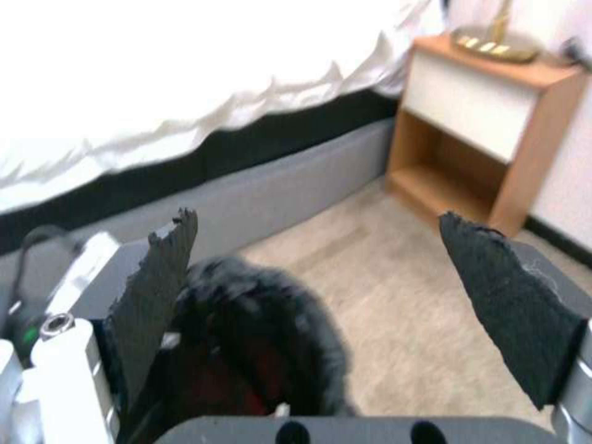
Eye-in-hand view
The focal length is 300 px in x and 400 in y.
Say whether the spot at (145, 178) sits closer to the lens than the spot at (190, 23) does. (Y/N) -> N
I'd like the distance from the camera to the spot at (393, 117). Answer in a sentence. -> I'd say 1.176 m.
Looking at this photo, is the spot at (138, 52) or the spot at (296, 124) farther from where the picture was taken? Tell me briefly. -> the spot at (296, 124)
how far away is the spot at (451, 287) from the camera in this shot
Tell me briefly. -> Maybe 0.904 m.
